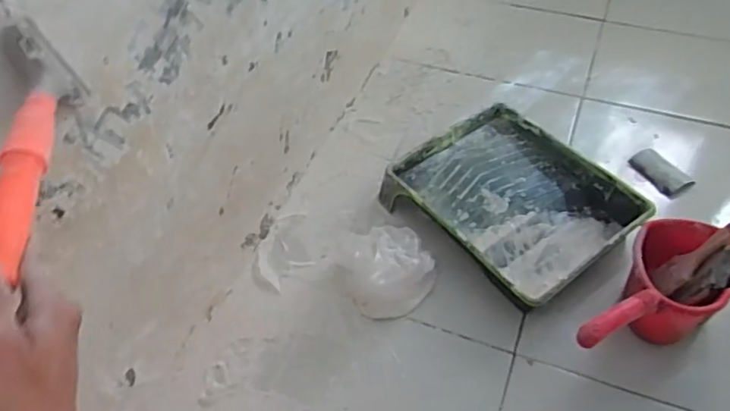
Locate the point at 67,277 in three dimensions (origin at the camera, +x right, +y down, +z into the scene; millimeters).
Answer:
(-296, 72, 573)

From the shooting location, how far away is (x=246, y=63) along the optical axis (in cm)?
78.7

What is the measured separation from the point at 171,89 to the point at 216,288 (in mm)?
322

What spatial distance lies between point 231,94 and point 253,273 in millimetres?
293

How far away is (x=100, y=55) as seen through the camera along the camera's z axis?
1.791 ft

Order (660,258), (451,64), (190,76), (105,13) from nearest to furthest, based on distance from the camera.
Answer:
1. (105,13)
2. (190,76)
3. (660,258)
4. (451,64)

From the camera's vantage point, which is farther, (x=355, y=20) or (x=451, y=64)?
(x=451, y=64)

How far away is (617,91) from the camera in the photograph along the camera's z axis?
47.74 inches

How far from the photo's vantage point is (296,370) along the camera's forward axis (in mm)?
809

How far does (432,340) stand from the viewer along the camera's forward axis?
0.83 metres

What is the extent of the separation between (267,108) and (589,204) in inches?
21.55

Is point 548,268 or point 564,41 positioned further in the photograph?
point 564,41

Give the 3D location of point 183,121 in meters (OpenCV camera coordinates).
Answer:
(-0.215, -0.099, 0.684)

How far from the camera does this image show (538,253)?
0.91 meters

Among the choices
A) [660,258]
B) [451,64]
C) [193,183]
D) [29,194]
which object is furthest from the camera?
[451,64]

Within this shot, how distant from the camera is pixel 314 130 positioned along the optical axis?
1044mm

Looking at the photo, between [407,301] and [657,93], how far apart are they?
735mm

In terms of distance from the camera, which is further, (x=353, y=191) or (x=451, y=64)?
(x=451, y=64)

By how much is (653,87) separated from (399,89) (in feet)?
1.70

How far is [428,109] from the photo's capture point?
3.776 feet

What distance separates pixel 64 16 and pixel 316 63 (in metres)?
0.54

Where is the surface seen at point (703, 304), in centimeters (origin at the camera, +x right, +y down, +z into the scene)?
(42.9, 12.5, 73.2)

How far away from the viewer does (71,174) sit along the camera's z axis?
1.810 feet
